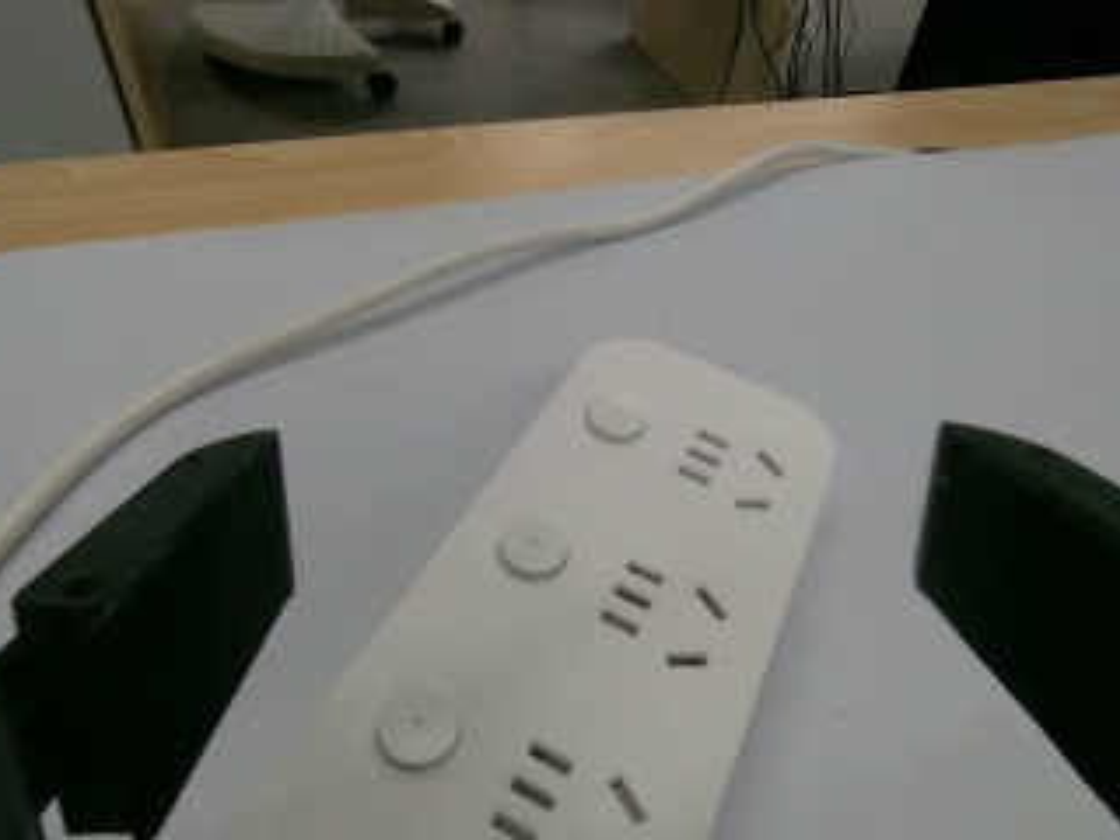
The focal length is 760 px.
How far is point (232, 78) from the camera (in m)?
1.623
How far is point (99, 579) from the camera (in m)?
0.065
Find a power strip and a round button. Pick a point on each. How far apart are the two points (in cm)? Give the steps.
Power strip: pixel (537, 708), depth ≈ 13.4 cm
Round button: pixel (418, 719), depth ≈ 12.9 cm
Difference in the image plane ≈ 2.0 cm
Depth difference = 13.4 − 12.9 = 0.5 cm
Total distance = √(difference in the image plane² + depth difference²) = √(2.0² + 0.5²) = 2.1 cm
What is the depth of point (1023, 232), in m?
0.316
